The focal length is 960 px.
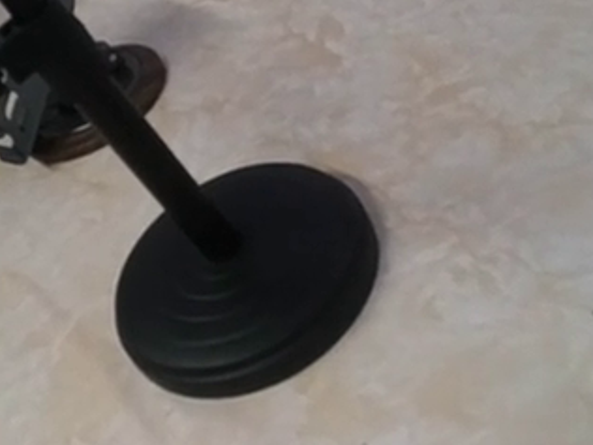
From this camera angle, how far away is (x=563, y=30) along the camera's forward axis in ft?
1.387

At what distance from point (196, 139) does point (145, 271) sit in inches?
4.07

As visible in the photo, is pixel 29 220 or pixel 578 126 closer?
pixel 578 126

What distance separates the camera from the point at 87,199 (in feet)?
1.561

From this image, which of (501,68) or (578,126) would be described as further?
(501,68)

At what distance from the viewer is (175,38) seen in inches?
21.86

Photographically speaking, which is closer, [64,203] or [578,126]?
[578,126]

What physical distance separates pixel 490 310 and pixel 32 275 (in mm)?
228

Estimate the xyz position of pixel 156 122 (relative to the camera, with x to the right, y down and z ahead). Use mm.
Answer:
(-74, -52, 499)

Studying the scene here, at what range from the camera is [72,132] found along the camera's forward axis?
508mm

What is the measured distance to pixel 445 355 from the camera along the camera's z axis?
1.080 feet

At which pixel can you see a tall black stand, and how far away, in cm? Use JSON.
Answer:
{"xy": [246, 280], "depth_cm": 36.3}

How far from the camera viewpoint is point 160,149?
1.095 feet

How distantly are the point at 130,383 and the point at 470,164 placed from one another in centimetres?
16.3

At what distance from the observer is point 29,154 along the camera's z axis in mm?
508

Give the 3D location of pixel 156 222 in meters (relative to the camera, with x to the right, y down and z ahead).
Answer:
(-0.061, 0.000, 0.415)

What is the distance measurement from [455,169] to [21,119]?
240 mm

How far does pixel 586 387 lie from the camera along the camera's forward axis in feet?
0.982
